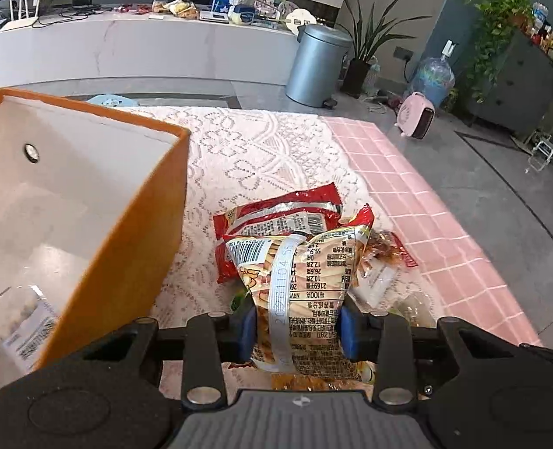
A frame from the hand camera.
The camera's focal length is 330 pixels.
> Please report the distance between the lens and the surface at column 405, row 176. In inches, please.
19.1 in
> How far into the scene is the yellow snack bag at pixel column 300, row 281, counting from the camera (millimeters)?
129 mm
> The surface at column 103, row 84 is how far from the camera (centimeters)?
128.4 cm
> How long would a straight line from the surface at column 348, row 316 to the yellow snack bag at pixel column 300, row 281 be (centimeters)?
2.5 cm
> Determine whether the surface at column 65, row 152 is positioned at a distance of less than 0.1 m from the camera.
No
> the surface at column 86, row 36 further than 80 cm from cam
Yes
